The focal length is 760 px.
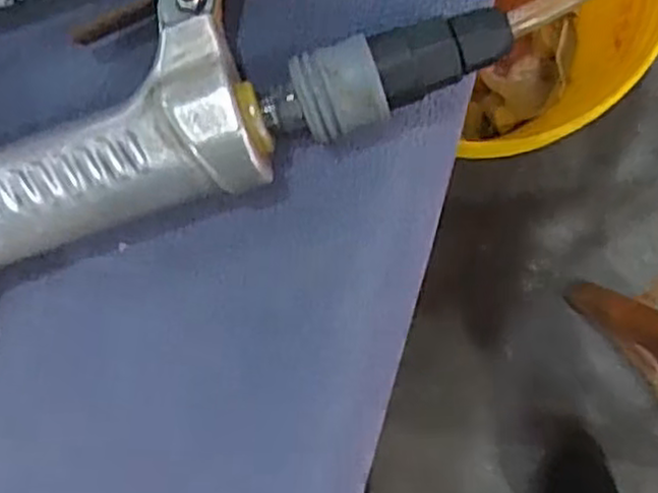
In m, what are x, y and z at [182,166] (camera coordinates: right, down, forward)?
(-0.046, -0.025, 0.245)

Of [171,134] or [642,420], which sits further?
[642,420]

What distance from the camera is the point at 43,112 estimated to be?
274 mm

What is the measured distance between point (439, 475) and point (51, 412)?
793 mm

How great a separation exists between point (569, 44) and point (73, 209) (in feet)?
2.53

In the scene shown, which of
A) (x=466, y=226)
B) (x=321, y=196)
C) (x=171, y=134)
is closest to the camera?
(x=171, y=134)

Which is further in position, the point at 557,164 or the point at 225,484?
the point at 557,164

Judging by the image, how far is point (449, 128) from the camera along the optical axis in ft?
0.91

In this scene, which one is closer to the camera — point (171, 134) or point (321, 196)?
point (171, 134)

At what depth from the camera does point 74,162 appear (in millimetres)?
248

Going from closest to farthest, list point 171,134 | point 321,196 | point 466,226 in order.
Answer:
point 171,134 < point 321,196 < point 466,226

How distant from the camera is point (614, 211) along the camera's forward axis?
95.4 cm

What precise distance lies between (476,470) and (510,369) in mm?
146

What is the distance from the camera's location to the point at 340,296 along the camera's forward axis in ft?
0.90

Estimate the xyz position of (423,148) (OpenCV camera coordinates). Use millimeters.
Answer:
(34, -35, 274)

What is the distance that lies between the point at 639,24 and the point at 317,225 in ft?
1.75

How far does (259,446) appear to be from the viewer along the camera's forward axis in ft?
0.93

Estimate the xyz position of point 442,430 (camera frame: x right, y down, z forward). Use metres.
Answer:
(0.149, 0.241, 0.985)

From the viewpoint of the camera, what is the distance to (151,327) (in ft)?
0.92

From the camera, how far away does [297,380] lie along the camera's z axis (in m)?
0.28

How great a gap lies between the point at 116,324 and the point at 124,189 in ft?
0.19

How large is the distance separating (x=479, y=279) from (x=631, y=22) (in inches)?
13.98

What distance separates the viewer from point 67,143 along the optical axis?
25.0 centimetres
